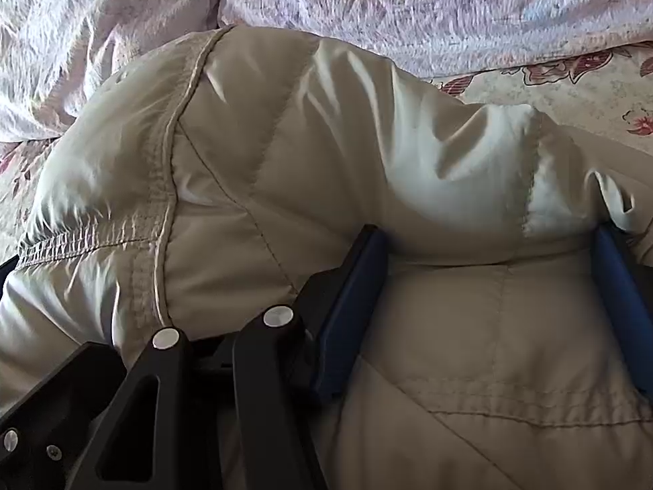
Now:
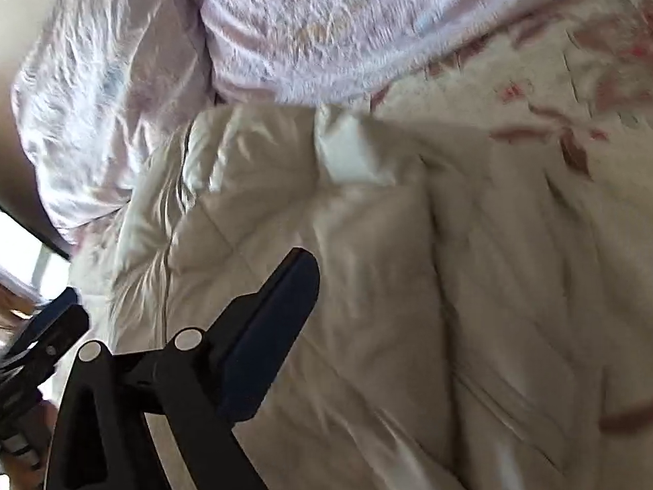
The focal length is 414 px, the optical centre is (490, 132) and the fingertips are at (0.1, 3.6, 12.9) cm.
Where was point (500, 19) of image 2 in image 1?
[632, 36]
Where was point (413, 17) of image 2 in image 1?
[524, 2]
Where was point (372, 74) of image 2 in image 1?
[446, 58]
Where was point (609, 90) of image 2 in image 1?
out of view
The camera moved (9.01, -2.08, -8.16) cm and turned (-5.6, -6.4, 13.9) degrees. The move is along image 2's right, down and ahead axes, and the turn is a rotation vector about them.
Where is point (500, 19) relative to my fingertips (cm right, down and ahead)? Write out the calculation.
Match in image 1: (632, 36)
Lens distortion: small
With the camera's turn undone = (632, 36) rotated by (5.6, 6.4, -13.9) degrees = (656, -53)
Shift in x = 656 - 500 = 156 px
Pixels from centre = 656 - 490 = 166 px
Depth = (focal length * move right - pixels from centre * move ahead) / shift = (414 * 9.01 - 166 * (-8.16)) / 156 = (3730.14 - (-1354.56)) / 156 = 5084.7 / 156 = 32.6 cm
Right of the camera: about 0.8 cm
Down from the camera: about -9.2 cm
From the fingertips = (right, down, depth) - fingertips = (0.8, -9.2, 32.6) - (0.1, 3.6, 12.9) = (0.7, -12.8, 19.7) cm
Would the fingertips close on that exact spot? no
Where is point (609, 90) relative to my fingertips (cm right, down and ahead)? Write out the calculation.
Match in image 1: out of view, so can't triangulate
Depth by eye: about 25.8 cm
Right of the camera: about 7.6 cm
Down from the camera: about -2.7 cm
From the fingertips = (right, down, depth) - fingertips = (7.6, -2.7, 25.8) - (0.1, 3.6, 12.9) = (7.5, -6.3, 12.9) cm
Would the fingertips close on that exact spot? no
